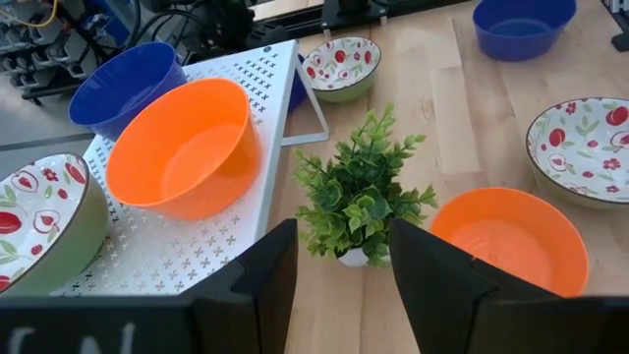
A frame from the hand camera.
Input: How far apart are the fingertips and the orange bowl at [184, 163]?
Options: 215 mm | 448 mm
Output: 215 mm
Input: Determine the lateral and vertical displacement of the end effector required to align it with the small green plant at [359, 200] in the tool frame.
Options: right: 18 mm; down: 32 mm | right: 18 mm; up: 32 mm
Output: right: 18 mm; down: 32 mm
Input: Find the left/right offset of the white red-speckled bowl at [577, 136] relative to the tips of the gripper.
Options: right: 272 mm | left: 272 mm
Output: right: 272 mm
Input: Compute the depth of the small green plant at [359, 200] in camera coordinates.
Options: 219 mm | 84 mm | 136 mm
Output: 219 mm
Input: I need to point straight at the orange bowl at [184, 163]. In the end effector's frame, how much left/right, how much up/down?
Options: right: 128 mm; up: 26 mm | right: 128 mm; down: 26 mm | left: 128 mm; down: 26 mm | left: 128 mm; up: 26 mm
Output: left: 128 mm; down: 26 mm
